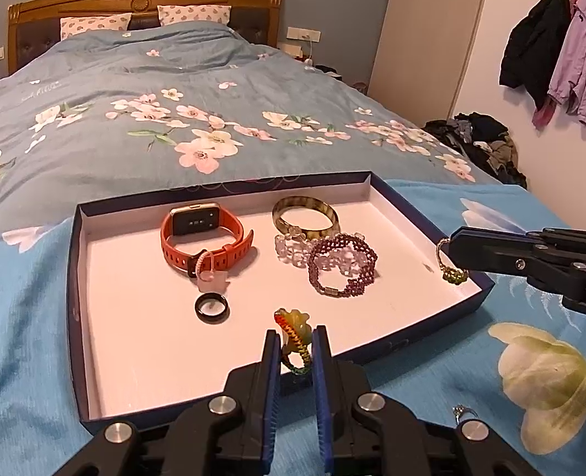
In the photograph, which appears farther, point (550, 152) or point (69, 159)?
point (550, 152)

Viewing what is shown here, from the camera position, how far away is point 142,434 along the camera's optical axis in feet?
0.227

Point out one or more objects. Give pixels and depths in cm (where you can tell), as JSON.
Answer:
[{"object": "orange watch", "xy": [201, 237], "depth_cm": 27.5}, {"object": "black ring", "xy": [211, 305]}, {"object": "bangle", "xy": [307, 222]}, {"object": "small green-beaded ring", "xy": [448, 270]}, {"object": "purple bead bracelet", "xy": [342, 265]}, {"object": "navy tray", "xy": [72, 283], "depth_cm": 17.9}]

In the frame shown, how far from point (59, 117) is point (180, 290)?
0.633 metres

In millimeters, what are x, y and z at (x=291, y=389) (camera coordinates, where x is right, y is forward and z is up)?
(-1, 177, -84)

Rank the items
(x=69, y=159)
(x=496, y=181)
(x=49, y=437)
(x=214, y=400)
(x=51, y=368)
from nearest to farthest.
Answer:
(x=214, y=400), (x=49, y=437), (x=51, y=368), (x=69, y=159), (x=496, y=181)

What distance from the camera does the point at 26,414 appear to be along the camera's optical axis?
0.126 m

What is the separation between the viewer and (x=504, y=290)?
0.288 meters

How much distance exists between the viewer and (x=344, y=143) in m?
0.747

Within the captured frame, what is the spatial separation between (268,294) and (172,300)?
68mm

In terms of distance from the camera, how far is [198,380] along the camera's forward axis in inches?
6.97

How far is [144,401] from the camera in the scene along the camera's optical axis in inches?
6.25

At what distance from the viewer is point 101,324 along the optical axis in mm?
191

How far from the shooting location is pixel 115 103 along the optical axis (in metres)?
0.623

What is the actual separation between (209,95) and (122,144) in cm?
50.1

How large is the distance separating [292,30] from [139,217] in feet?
7.627

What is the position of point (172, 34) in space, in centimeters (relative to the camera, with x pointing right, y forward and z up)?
(-64.1, 150.1, 109.4)

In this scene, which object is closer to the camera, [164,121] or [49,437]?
[49,437]
